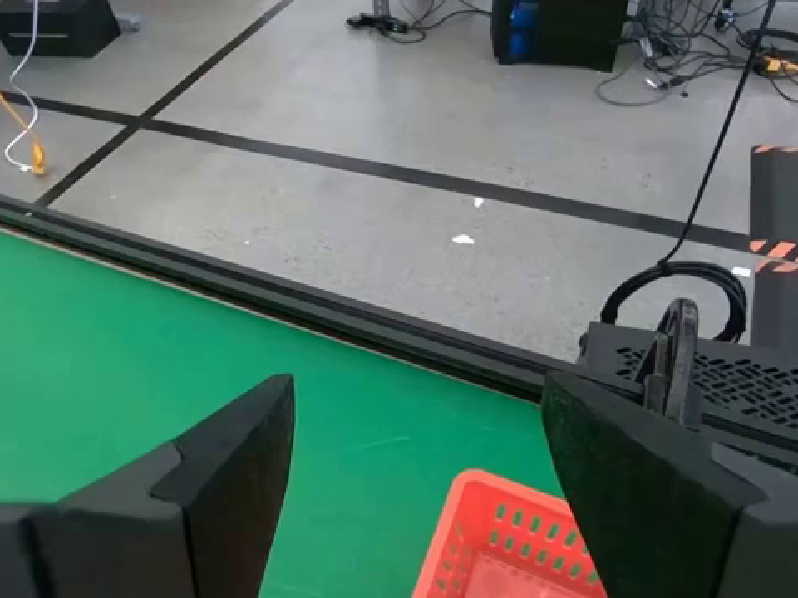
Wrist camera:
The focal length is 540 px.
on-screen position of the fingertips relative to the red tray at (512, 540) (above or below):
Above.
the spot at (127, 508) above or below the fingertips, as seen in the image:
Below.
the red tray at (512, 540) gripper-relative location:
5.2cm to the right, 11.8cm down, 8.0cm forward.
